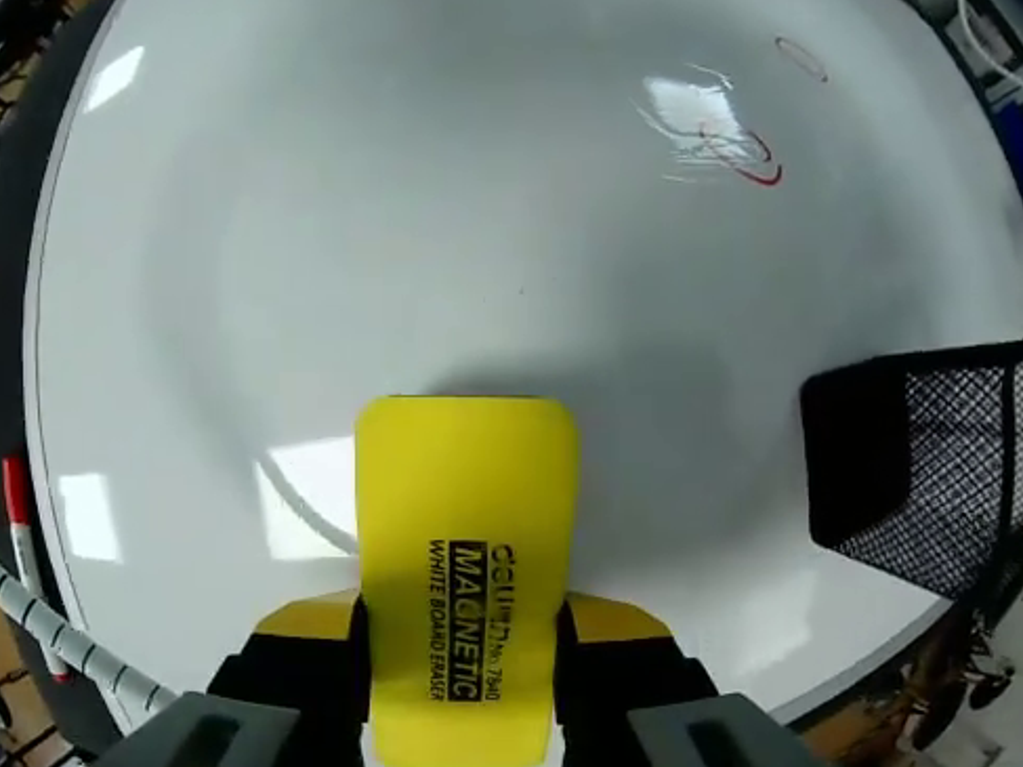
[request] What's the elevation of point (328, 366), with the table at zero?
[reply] 0.0 cm.
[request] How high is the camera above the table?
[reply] 14.1 cm.
